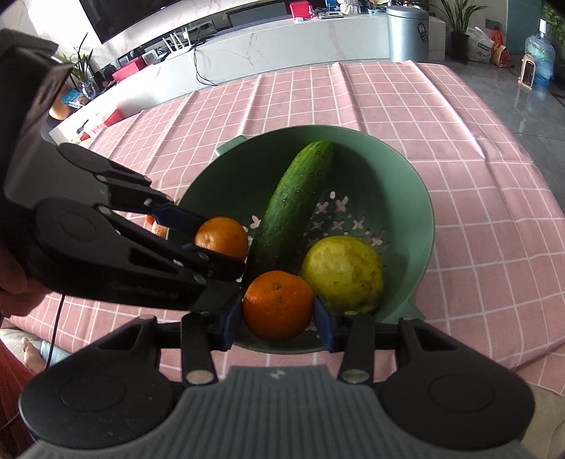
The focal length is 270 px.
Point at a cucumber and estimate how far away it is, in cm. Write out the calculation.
Pixel: (291, 206)
Edge pixels: (266, 208), (306, 225)
Size in the image = sqrt((306 - 266)^2 + (225 - 208)^2) = 43 px
True size ≈ 3.6 cm
Distance = focal length * true size / size in the image = 270 * 3.6 / 43 = 22.6 cm
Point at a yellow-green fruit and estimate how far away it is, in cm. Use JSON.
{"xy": [342, 268], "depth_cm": 16.9}
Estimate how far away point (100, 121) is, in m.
1.578
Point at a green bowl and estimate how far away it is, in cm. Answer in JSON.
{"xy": [375, 198], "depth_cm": 23.0}
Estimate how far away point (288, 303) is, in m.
0.125
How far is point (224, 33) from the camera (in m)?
1.411
